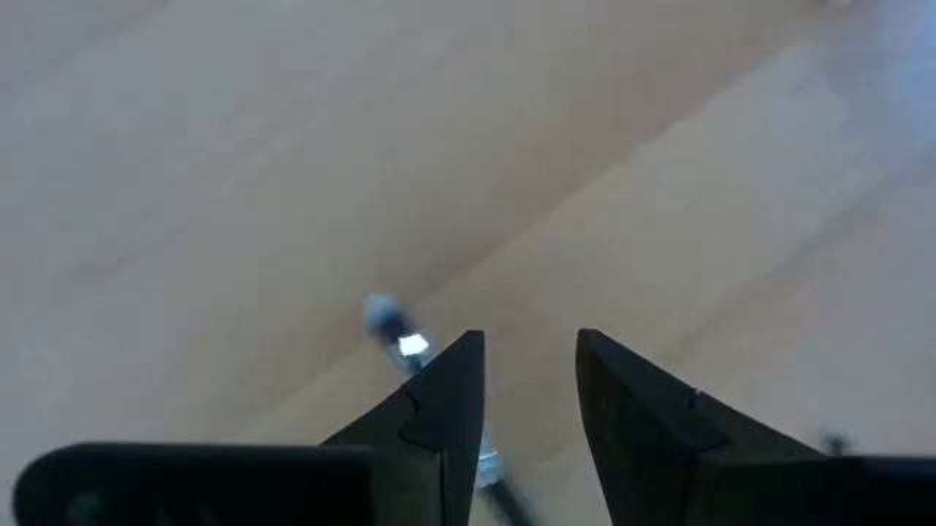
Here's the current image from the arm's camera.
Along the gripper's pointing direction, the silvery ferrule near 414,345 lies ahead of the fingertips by 6 millimeters.
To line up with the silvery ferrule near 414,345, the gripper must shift left.
